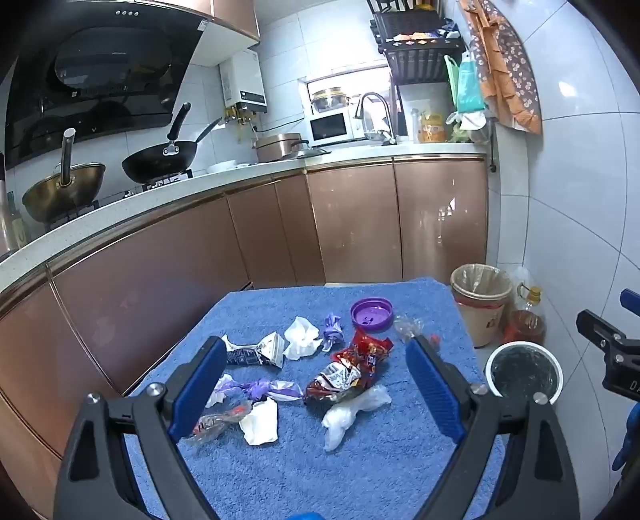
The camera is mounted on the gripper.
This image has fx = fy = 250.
<question>Which is closest to the camera between point (245, 193) and point (371, 85)?</question>
<answer>point (245, 193)</answer>
<question>How far off is point (313, 144) from whoever took this picture in inches?</question>
<answer>roughly 63.8 inches</answer>
<question>What's the depth of point (135, 413) in this frame in inches?</question>
<answer>roughly 2.0 inches</answer>
